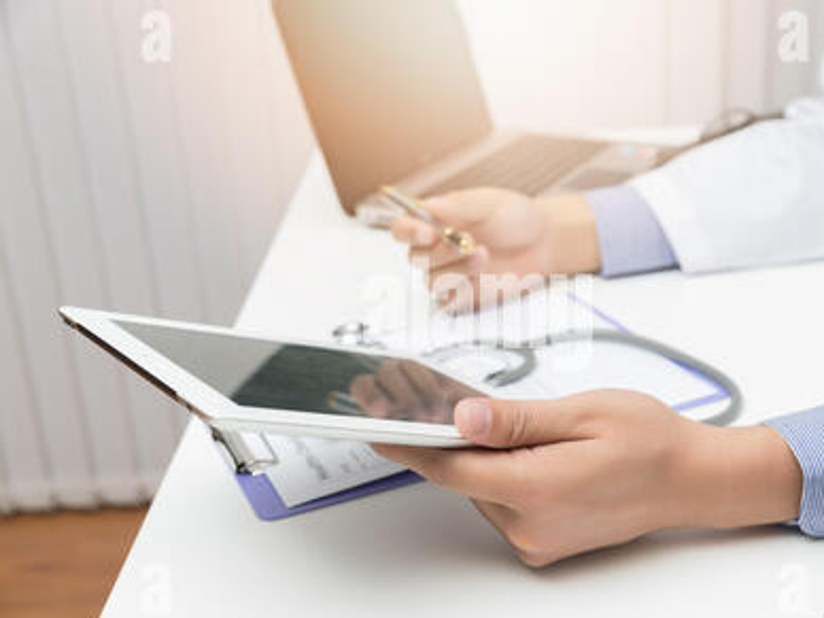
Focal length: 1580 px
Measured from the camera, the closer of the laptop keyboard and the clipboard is the clipboard.
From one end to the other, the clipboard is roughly ten inches.
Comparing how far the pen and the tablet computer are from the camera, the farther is the pen.
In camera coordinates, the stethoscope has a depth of thirty-nine inches.
